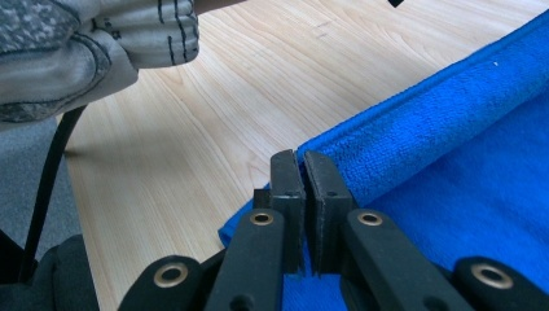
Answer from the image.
depth of pixel (x=26, y=138)
Answer in cm. Round it. Write numbers in words.

one hundred nineteen centimetres

I'd like the distance from the camera to pixel (x=93, y=250). Answer in cm. Round it. Write numbers in words.

nineteen centimetres

Estimate the distance that separates pixel (x=17, y=235) and pixel (x=301, y=217). Answer in cm. Round it. Write numbers in words.

one hundred nineteen centimetres

Depth to pixel (x=547, y=109), please. Answer in cm. Round it. Write numbers in words.

twenty-three centimetres

What's the distance from my viewpoint to pixel (x=301, y=217) (cm)? Round it. Write numbers in words.

eight centimetres

Which is nearer in depth, pixel (x=17, y=235) or pixel (x=430, y=236)?

pixel (x=430, y=236)

